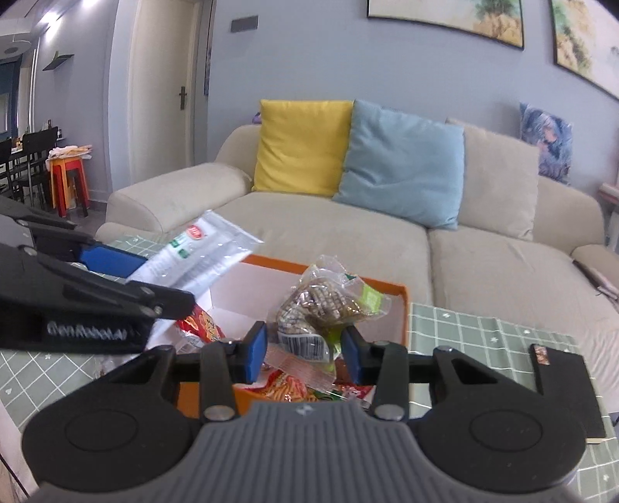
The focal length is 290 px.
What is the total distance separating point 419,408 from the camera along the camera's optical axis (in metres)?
0.299

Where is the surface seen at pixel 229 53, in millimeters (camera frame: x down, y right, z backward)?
(-1152, -421, -1271)

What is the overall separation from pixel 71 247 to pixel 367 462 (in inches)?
7.24

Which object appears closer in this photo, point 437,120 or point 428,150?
point 428,150

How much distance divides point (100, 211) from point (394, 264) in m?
2.457

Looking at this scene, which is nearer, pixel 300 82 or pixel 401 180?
pixel 401 180

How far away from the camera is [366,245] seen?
718 mm

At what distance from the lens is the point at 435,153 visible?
872 mm

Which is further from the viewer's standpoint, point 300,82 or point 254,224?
point 300,82

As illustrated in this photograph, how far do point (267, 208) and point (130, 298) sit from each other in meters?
0.837

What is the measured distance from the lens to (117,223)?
81.2 cm

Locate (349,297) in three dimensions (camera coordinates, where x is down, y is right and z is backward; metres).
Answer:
(0.017, 0.021, -0.135)

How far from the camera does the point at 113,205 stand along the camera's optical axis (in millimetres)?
808

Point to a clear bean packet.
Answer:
(320, 305)

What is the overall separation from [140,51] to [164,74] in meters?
0.392

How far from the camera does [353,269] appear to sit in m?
0.626

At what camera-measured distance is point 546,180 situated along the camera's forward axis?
0.910 meters

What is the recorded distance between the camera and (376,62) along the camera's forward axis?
3.560 ft
